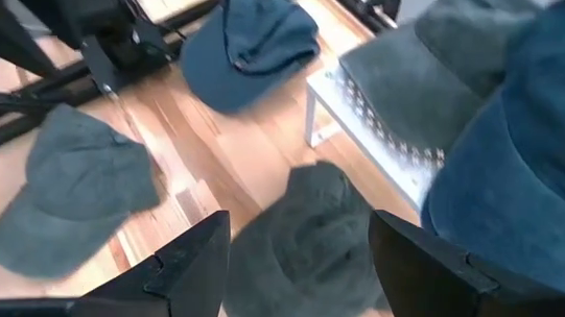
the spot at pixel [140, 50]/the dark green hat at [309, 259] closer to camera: dark green hat at [309, 259]
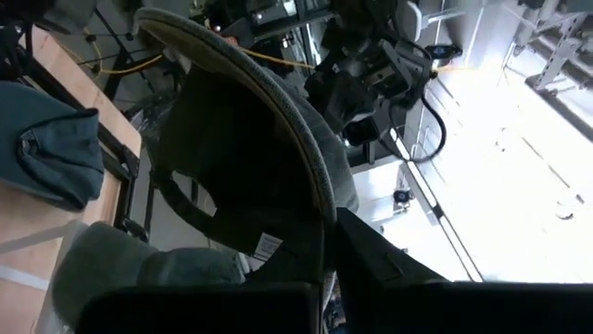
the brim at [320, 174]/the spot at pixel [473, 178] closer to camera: brim at [320, 174]
